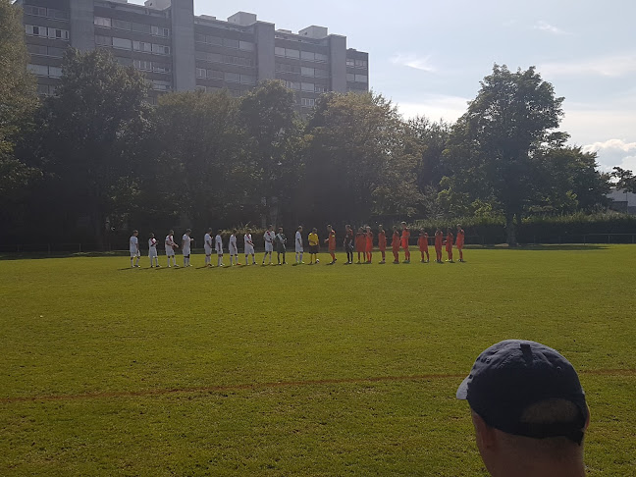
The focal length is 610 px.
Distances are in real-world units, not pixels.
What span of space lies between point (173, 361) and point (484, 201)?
60.1m

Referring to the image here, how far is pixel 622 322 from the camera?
11664 mm

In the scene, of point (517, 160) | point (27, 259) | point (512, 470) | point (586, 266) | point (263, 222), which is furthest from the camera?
point (263, 222)

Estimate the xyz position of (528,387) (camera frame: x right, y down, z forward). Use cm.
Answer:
(61, 43, 177)

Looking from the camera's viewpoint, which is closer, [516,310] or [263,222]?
[516,310]

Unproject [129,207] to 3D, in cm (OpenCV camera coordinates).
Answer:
(-1855, -304, 6012)

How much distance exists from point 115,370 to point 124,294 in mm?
9693

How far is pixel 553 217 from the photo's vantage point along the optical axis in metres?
65.9

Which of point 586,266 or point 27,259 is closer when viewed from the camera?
point 586,266

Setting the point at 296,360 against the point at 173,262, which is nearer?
the point at 296,360

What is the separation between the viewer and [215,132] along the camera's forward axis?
204 feet

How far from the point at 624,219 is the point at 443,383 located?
63056 millimetres

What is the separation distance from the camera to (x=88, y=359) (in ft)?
30.0

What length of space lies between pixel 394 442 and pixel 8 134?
2124 inches

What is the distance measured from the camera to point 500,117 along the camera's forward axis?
64.1 metres

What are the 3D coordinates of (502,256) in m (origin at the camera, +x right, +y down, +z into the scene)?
(11.31, 1.12, 37.62)

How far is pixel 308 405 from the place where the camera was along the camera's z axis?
22.3 feet

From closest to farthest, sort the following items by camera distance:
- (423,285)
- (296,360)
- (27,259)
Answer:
(296,360) < (423,285) < (27,259)

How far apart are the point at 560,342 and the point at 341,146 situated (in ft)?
175

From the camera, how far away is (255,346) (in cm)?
990

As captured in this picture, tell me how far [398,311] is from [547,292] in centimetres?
554

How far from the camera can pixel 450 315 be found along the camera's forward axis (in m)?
12.8

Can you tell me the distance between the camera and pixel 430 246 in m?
60.8
